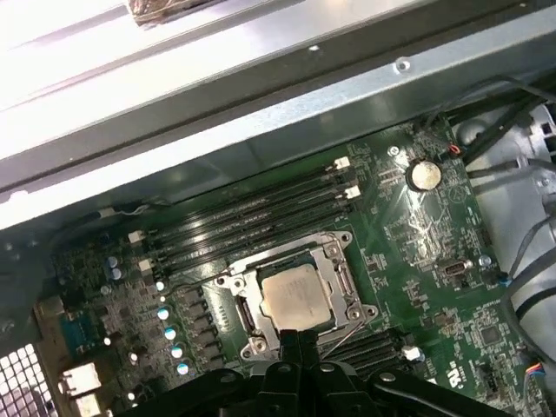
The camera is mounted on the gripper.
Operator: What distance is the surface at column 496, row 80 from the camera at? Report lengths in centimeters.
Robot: Approximately 20.0 centimeters.
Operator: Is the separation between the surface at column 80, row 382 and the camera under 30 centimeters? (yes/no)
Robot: yes
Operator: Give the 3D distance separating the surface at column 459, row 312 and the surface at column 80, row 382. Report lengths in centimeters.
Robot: My estimate is 26.1 centimeters.
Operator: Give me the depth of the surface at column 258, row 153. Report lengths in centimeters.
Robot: I'd estimate 18.1 centimeters.
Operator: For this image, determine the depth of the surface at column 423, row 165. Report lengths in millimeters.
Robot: 237 millimeters from the camera.
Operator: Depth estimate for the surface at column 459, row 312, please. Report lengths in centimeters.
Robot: Depth: 24.3 centimeters.
